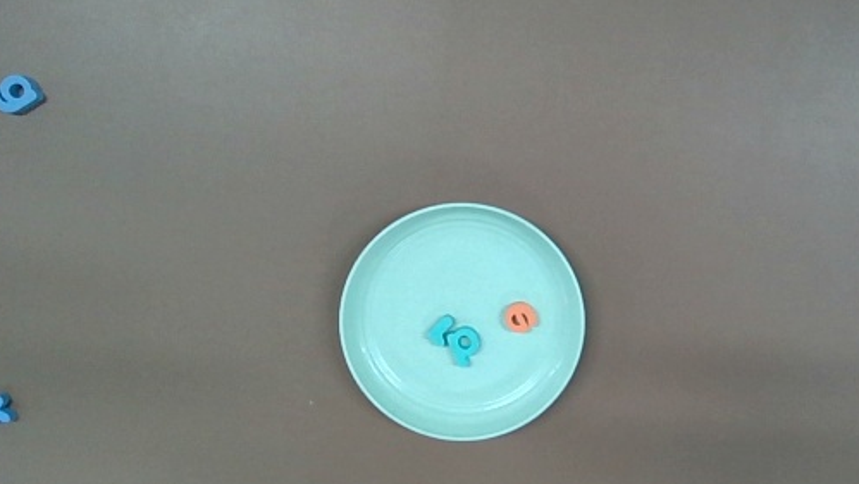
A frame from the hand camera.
<question>Can you tell how far the blue plate near (458,376) is from the camera, in millimeters?</question>
<answer>567 mm</answer>
<question>For a two-finger grasp, how wide is the blue plate near (458,376), in millimeters?</question>
<answer>197 mm</answer>
